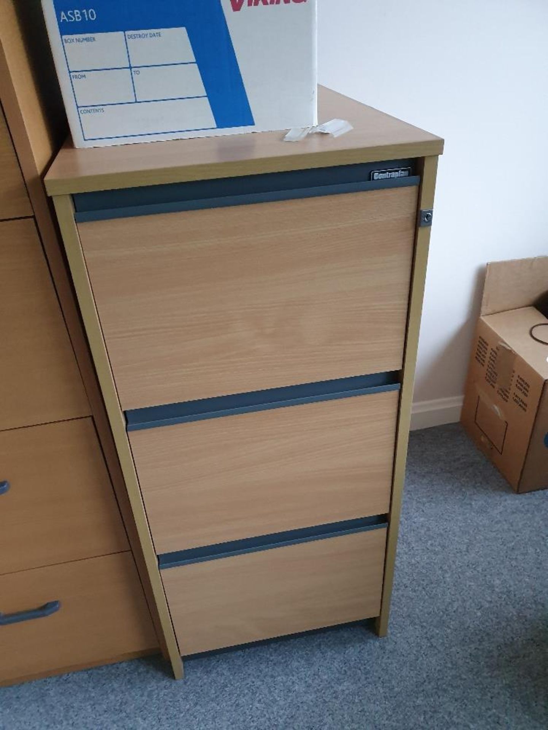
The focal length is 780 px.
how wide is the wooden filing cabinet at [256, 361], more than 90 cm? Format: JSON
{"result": false}
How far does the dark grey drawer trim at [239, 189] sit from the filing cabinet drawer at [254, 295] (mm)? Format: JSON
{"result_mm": 155}
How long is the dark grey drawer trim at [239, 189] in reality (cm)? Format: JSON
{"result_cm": 46.2}
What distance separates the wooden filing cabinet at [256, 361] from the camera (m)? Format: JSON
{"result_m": 1.183}
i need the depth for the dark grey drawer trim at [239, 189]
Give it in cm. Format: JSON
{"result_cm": 106.2}
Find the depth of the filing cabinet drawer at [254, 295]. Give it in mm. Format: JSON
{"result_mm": 1130}
